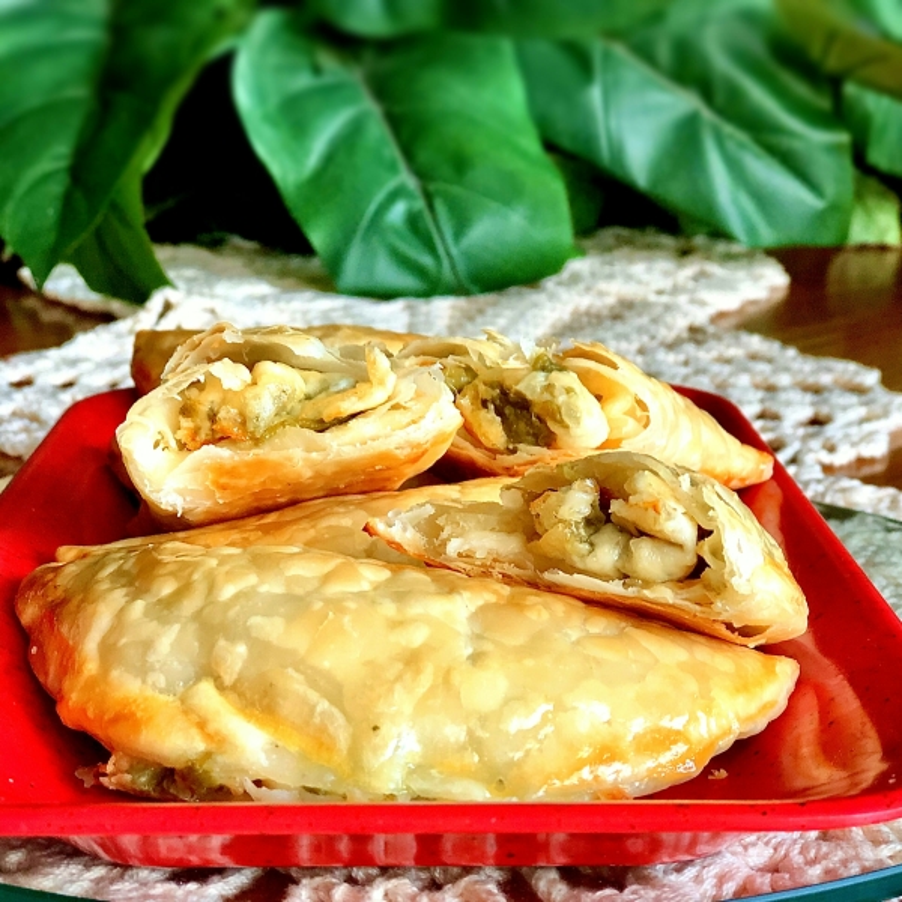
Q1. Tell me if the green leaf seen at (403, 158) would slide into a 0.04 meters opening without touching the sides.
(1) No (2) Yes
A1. 1

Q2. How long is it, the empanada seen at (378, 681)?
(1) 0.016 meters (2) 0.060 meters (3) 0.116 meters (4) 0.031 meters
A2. 3

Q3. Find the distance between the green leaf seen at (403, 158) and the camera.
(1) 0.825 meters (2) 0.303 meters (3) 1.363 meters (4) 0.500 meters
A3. 4

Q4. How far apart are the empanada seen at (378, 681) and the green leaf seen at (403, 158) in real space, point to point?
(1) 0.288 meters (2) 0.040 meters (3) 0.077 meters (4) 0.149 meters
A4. 1

